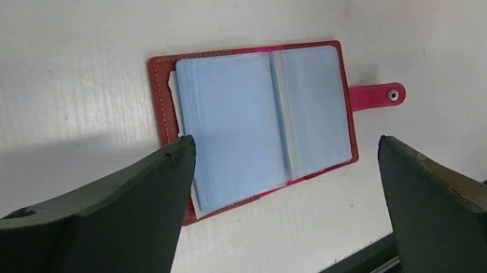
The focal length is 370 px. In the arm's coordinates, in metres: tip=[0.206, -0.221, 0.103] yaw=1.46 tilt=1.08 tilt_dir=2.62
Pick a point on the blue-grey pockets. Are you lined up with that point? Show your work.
Blue-grey pockets: at (227, 129)
Spot straight below the gripper: (192, 135)
Offset right in the picture ≈ 0.022 m
Offset up in the picture ≈ 0.004 m
Picture right, in the arm's axes = (cos(yaw), sin(yaw)) = (cos(1.46), sin(1.46)) = (0.111, 0.994)
Picture up, in the arm's axes = (-sin(yaw), cos(yaw)) = (-0.994, 0.111)
Move = offset right × picture right + offset up × picture up = 0.022 × (0.111, 0.994) + 0.004 × (-0.994, 0.111) = (-0.002, 0.022) m
Target = tip + move = (0.206, -0.221) + (-0.002, 0.022) = (0.204, -0.199) m
Distance to move = √((-0.002)² + 0.022²) = 0.022 m
Lined up (within 0.02 m)? 0.022 ≥ 0.02, so no
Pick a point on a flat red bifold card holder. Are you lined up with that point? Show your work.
Flat red bifold card holder: at (315, 119)
Spot straight below the gripper: (192, 135)
Offset right in the picture ≈ 0.097 m
Offset up in the picture ≈ 0.011 m
Picture right, in the arm's axes = (cos(yaw), sin(yaw)) = (cos(1.46), sin(1.46)) = (0.111, 0.994)
Picture up, in the arm's axes = (-sin(yaw), cos(yaw)) = (-0.994, 0.111)
Move = offset right × picture right + offset up × picture up = 0.097 × (0.111, 0.994) + 0.011 × (-0.994, 0.111) = (0.000, 0.098) m
Target = tip + move = (0.206, -0.221) + (0.000, 0.098) = (0.206, -0.123) m
Distance to move = √(0.000² + 0.098²) = 0.098 m
Lined up (within 0.02 m)? 0.098 ≥ 0.02, so no
